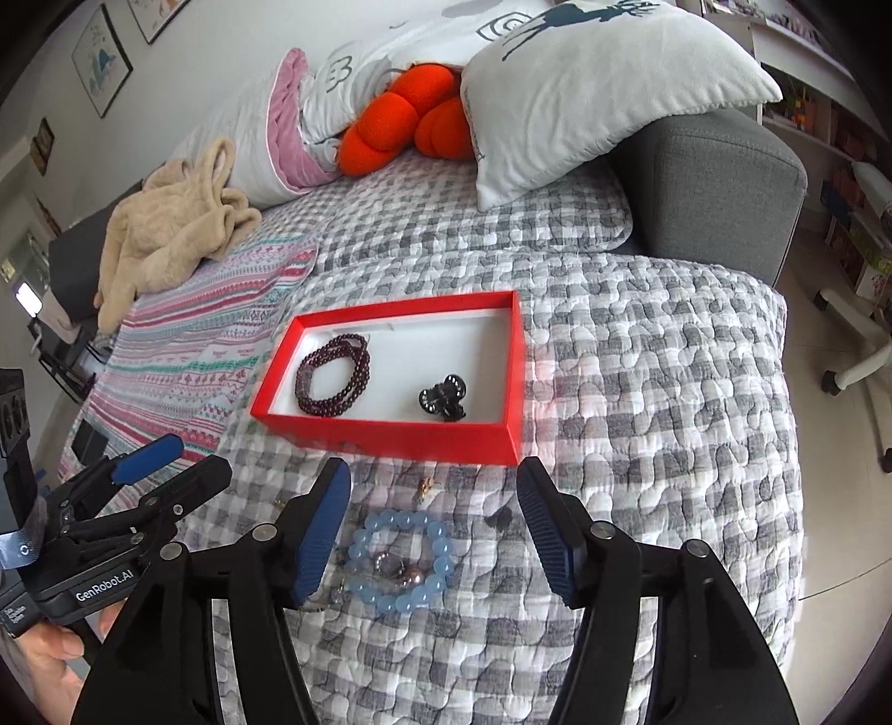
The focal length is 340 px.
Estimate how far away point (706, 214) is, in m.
0.226
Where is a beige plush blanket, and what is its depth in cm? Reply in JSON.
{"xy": [184, 217], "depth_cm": 68.9}
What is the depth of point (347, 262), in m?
0.446
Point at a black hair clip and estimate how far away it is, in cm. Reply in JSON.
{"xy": [441, 399], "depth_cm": 18.2}
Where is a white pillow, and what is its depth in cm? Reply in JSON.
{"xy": [549, 96], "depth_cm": 25.0}
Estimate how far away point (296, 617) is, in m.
0.176
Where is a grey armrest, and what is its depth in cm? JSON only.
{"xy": [698, 197], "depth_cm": 21.8}
